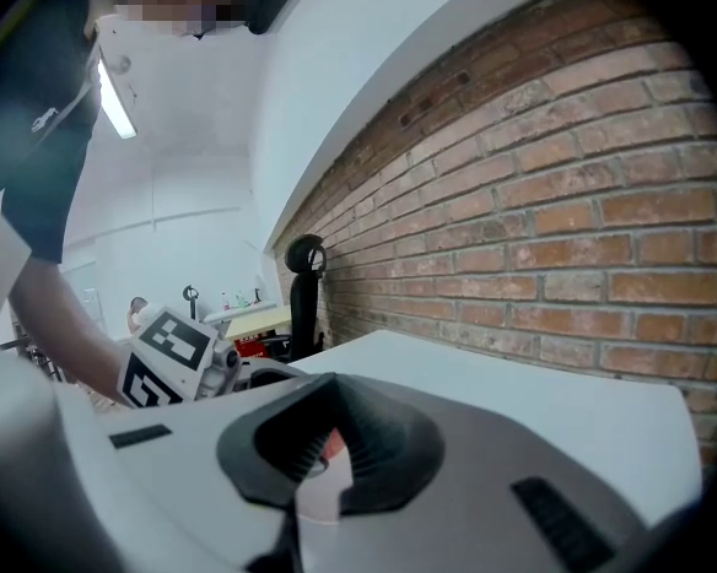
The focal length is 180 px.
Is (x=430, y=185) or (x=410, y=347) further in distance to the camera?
(x=410, y=347)

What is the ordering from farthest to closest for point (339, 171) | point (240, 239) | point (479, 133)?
point (240, 239), point (339, 171), point (479, 133)

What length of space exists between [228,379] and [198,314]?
2.244 meters

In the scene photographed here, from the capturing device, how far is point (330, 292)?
3.236 ft

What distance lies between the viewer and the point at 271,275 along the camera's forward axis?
216.0cm

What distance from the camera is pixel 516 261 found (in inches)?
11.70

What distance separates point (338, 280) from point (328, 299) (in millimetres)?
184

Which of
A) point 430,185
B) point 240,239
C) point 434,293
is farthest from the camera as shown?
point 240,239

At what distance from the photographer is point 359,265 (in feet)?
2.390

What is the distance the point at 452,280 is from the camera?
1.385 ft

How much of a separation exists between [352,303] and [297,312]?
273 mm

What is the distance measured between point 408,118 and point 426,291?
473 millimetres

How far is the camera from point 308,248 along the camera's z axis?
75.2cm

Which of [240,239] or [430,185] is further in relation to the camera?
[240,239]

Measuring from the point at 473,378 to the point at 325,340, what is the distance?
0.990 meters

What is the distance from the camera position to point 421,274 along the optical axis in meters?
0.494

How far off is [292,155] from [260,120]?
3.695 feet

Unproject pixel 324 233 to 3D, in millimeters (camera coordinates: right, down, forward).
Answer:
(-172, -272, 921)

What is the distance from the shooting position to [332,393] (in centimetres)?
9.9

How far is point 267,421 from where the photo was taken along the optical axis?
0.058 metres

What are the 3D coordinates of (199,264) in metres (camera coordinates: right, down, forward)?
(-1.808, -0.255, 1.688)

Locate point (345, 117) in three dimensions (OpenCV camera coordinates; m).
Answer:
(-0.028, -0.473, 0.410)

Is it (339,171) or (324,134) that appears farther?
(339,171)
